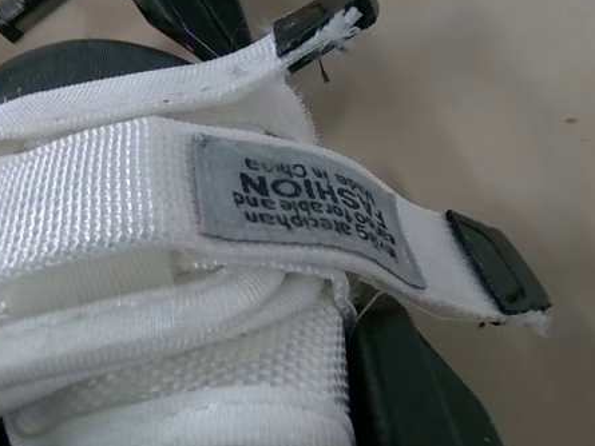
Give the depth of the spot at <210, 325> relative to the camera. 5.9 cm
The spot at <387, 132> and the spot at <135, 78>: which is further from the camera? the spot at <387, 132>
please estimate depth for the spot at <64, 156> 6.4 cm
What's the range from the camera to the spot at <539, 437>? 9.8 cm
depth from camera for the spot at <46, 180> 6.2 cm
